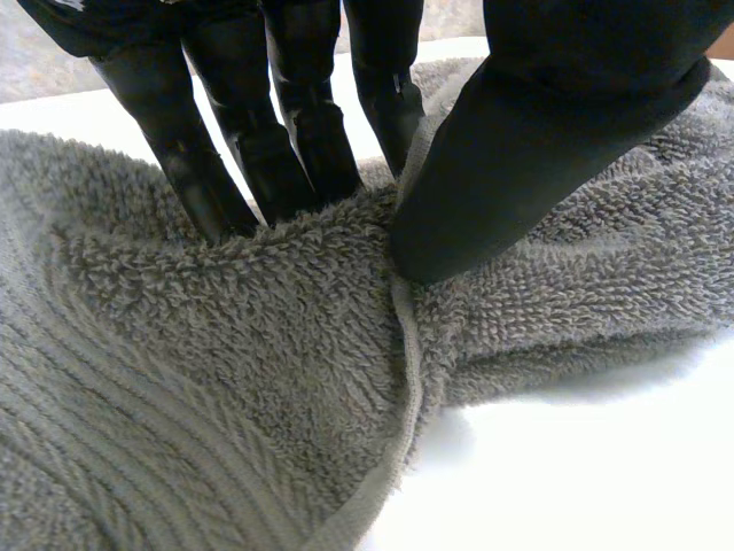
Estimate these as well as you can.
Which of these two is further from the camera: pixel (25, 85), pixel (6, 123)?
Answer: Pixel (25, 85)
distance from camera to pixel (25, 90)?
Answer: ~57.0 centimeters
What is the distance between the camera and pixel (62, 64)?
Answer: ~57.9 centimeters
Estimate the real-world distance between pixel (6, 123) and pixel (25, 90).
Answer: ~12.9 centimeters
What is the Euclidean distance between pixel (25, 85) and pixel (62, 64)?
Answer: ~5.1 centimeters
